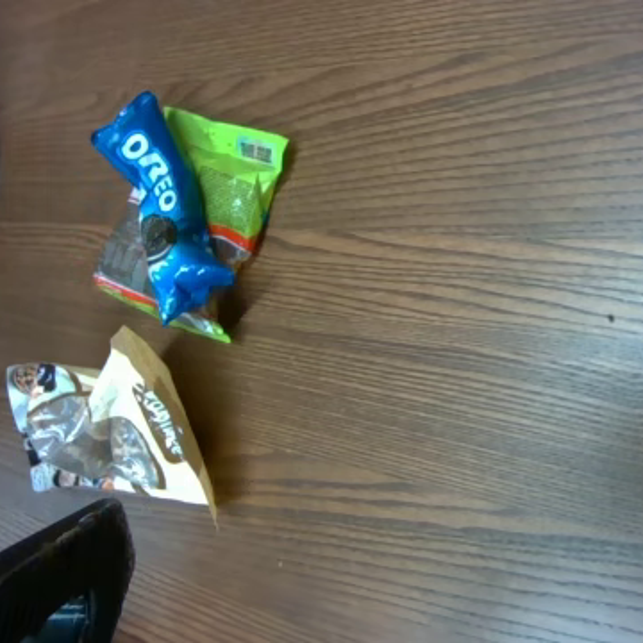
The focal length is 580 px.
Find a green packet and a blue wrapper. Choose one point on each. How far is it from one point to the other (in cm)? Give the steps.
Green packet: pixel (231, 152), depth ~ 44.1 cm
Blue wrapper: pixel (133, 141), depth ~ 40.7 cm
Offset in the image plane ~ 6.0 cm
Depth offset = 44.1 - 40.7 = 3.4 cm
Total distance = sqrt(offset in the image plane**2 + depth offset**2) = sqrt(6.0**2 + 3.4**2) = 6.9 cm
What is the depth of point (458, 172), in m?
0.378
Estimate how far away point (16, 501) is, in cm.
56.0
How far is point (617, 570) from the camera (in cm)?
32.6
